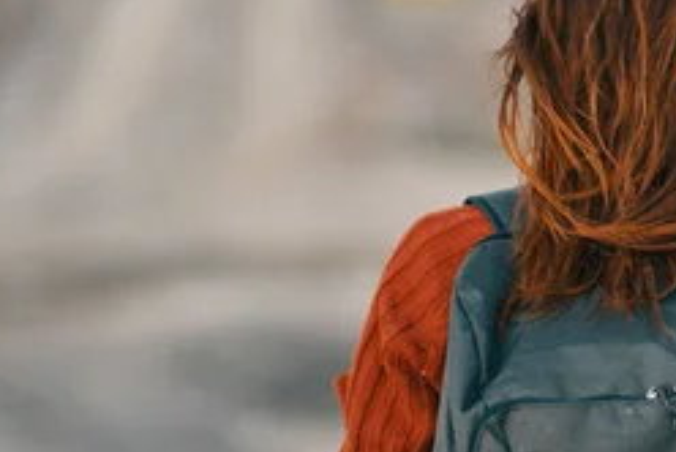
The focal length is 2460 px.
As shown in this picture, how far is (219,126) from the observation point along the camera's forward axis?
46.5 feet

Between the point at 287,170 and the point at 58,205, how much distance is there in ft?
4.71

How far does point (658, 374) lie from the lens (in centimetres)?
212

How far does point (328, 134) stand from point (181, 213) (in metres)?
2.24

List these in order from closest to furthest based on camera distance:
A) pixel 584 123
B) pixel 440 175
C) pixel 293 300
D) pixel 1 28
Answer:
pixel 584 123, pixel 293 300, pixel 440 175, pixel 1 28

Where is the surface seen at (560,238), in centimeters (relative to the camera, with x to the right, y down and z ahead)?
(20, 1, 216)

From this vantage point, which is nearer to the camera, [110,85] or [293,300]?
[293,300]

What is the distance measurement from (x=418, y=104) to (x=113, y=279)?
4768 millimetres

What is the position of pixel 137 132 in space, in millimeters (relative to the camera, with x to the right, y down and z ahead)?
(-1137, -535, 14086)

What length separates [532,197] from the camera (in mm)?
2208

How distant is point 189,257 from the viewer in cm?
1107

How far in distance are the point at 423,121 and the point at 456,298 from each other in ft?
41.2

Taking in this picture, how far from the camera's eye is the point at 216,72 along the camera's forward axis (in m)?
15.8

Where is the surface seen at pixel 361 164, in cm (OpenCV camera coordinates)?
(13, -33, 1338)

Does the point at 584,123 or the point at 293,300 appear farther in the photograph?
the point at 293,300

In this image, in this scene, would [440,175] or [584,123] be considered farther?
[440,175]

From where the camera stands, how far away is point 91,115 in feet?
48.0

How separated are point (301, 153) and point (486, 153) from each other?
110cm

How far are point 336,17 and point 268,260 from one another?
6.91 metres

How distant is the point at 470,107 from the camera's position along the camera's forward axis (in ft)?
49.9

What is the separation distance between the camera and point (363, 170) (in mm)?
13247

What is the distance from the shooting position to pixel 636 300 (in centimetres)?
215

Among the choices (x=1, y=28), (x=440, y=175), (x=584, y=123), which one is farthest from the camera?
(x=1, y=28)
